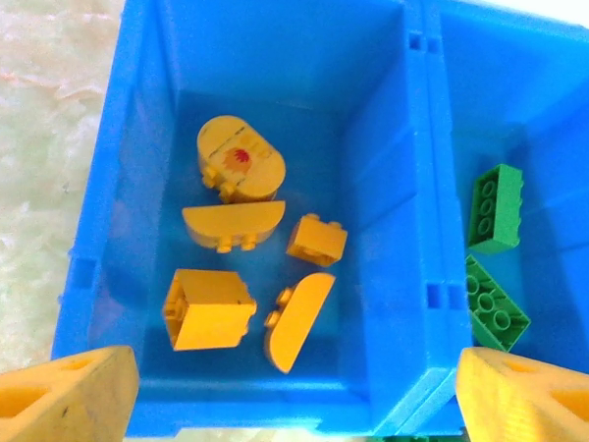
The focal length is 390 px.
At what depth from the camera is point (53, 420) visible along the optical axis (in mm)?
62

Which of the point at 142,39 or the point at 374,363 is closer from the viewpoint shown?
the point at 142,39

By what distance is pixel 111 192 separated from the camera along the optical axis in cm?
15.3

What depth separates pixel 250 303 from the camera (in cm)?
20.9

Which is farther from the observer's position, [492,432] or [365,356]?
[365,356]

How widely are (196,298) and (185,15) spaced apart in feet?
0.520

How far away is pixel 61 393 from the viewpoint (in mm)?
65

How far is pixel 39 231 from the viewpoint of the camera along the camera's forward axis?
24.4 cm

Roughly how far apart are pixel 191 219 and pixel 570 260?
25.8cm

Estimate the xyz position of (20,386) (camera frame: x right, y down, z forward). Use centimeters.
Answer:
(-5.1, 3.1, 7.1)

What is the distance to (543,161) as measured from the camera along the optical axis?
0.299m

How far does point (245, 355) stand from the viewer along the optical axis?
247 mm

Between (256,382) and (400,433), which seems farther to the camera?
(256,382)

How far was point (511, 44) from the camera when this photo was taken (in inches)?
9.37

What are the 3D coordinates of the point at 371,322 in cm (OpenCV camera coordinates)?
(4.3, 5.6, 21.4)

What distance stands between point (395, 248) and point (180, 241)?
0.142 metres

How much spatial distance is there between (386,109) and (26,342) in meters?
0.252
